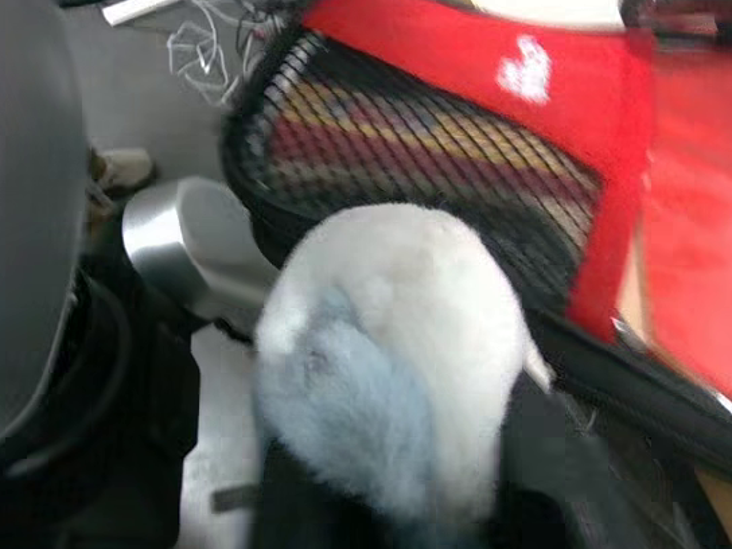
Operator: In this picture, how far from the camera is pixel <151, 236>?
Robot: 12.0in.
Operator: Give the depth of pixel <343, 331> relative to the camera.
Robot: 2.4in.
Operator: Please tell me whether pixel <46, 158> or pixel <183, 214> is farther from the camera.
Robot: Pixel <183, 214>.
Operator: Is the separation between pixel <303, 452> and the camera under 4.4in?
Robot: Yes.
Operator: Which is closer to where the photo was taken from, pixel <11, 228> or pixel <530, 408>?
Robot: Pixel <530, 408>.
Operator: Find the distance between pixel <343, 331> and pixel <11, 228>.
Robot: 4.1in.
